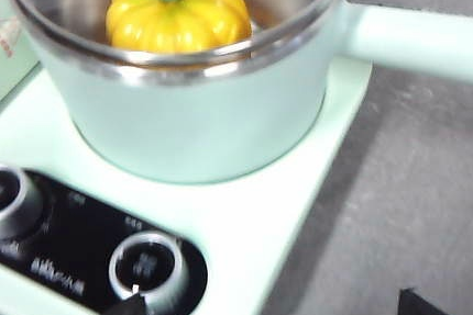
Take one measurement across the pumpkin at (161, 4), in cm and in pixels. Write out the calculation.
Physical size ~ 7.3 cm
Opposite edges: (108, 7), (243, 0)
Size in the image = sqrt((243 - 108)**2 + (7 - 0)**2) = 135 px
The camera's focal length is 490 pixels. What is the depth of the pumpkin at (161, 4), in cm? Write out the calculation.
Distance from the camera = focal length * physical size / size in the image = 490 * 7.3 / 135 = 26.5 cm
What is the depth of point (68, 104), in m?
0.254
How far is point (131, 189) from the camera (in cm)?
26.5
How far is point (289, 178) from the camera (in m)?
0.270
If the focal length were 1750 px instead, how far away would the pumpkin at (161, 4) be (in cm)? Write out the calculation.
Distance from the camera = focal length * physical size / size in the image = 1750 * 7.3 / 135 = 94.6 cm
